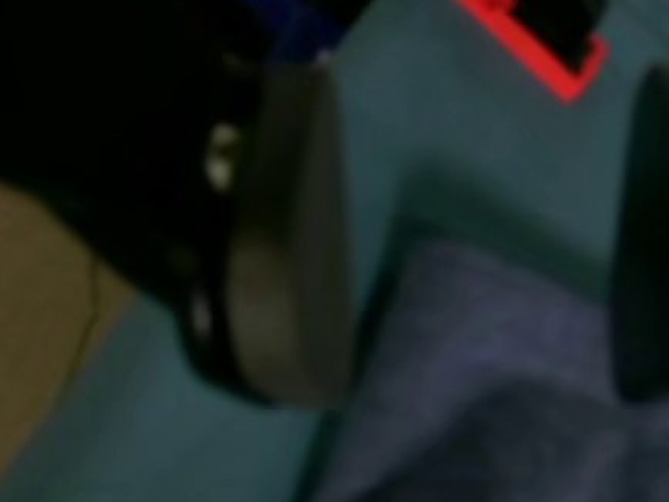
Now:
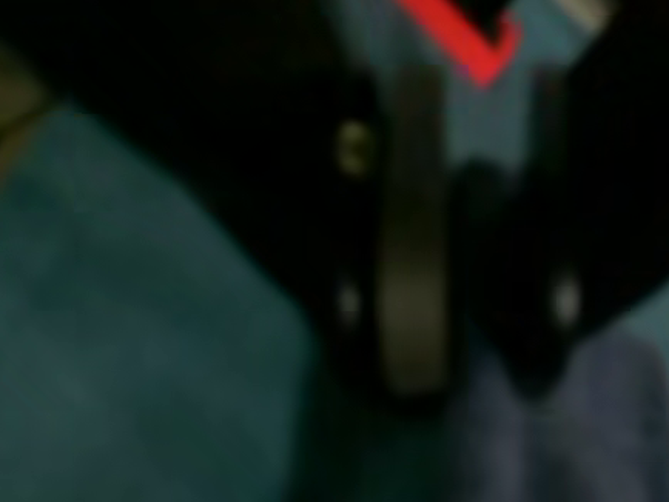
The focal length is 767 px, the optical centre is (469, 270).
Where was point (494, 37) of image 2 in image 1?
[576, 61]
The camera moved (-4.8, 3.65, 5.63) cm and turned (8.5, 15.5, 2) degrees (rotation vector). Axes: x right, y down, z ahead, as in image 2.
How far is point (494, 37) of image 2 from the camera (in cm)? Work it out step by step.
Match in image 1: (576, 61)
Lens distortion: small
Corrected for the turn = (576, 61) rotated by (-8.5, -15.5, -2) degrees = (362, 180)
Disparity in y = 180 − 37 = 143 px
Pixels from centre = 180 − 270 = -90 px
Depth = (focal length × move down − pixels from centre × move ahead) ÷ disparity = (767 × 3.65 − (-90) × 5.63) ÷ 143 = (2799.55 − (-506.7)) ÷ 143 = 3306.25 ÷ 143 = 23.1 cm
